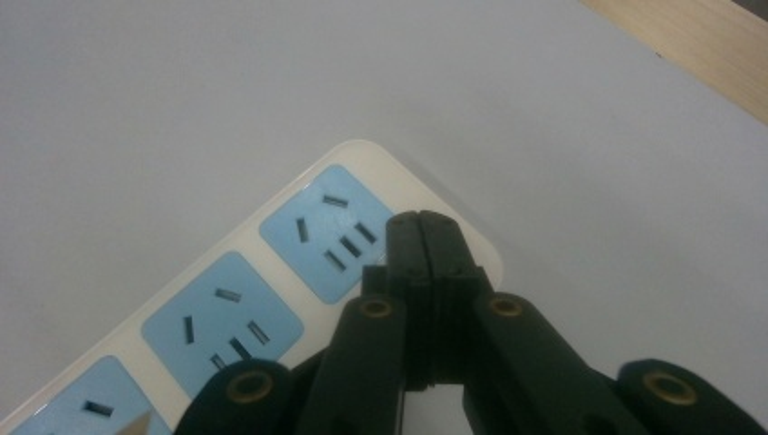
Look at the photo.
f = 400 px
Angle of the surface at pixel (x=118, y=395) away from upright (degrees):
90
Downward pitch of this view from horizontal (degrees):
70
